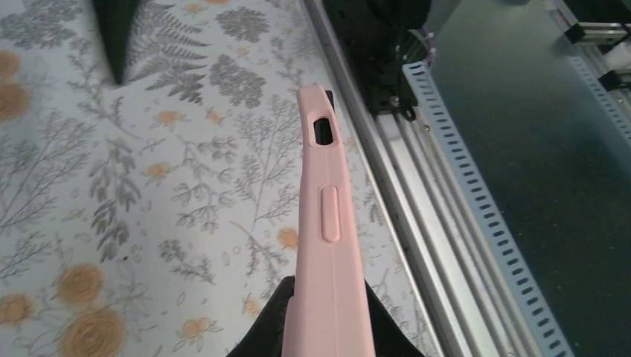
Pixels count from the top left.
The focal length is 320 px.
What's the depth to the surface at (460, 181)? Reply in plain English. The depth of the surface at (460, 181) is 0.385 meters.
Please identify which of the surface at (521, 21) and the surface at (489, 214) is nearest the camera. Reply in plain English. Between the surface at (521, 21) and the surface at (489, 214), the lens is nearest to the surface at (489, 214).
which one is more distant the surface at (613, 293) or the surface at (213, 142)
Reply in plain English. Measured from the camera, the farther of the surface at (613, 293) and the surface at (213, 142) is the surface at (613, 293).
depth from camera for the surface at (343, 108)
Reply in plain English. From the viewpoint of this photo, the surface at (343, 108) is 0.383 meters away.
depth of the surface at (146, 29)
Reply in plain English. The surface at (146, 29) sits 0.345 meters from the camera.
